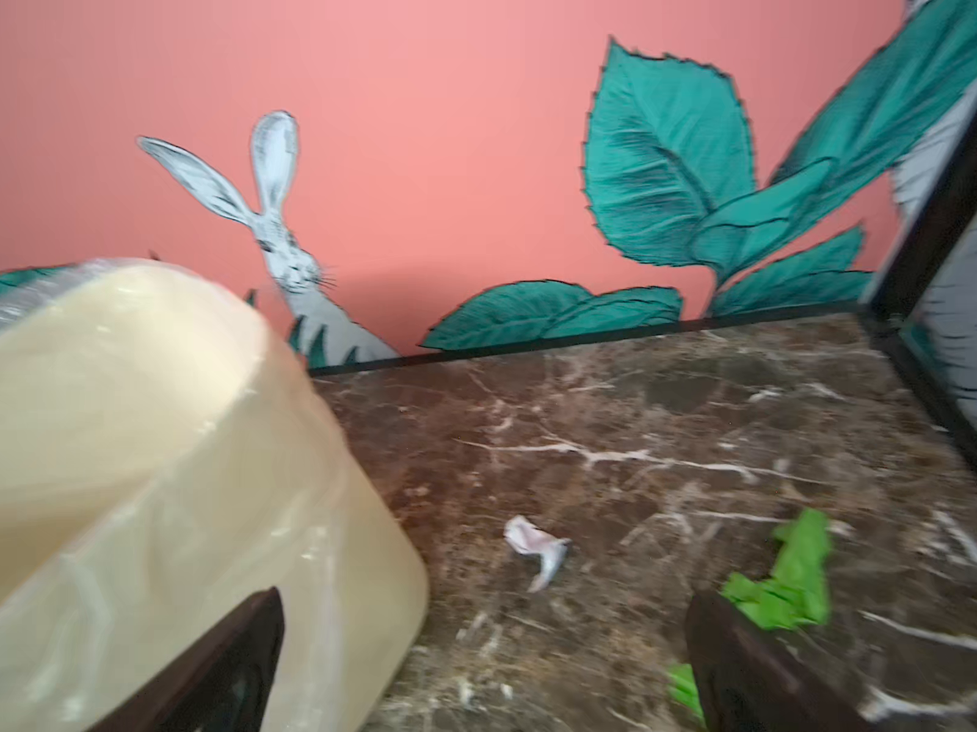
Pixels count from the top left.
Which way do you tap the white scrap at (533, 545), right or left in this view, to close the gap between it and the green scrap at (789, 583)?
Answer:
right
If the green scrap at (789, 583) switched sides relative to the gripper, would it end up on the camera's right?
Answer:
no
